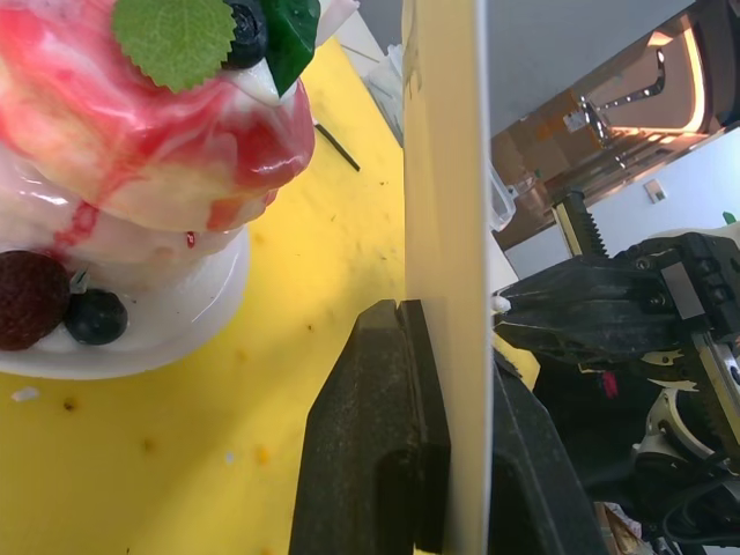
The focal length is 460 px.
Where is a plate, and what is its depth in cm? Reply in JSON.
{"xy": [174, 320], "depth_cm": 13.1}
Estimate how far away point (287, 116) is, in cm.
11.9
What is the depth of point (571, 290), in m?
0.135
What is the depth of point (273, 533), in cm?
13.6
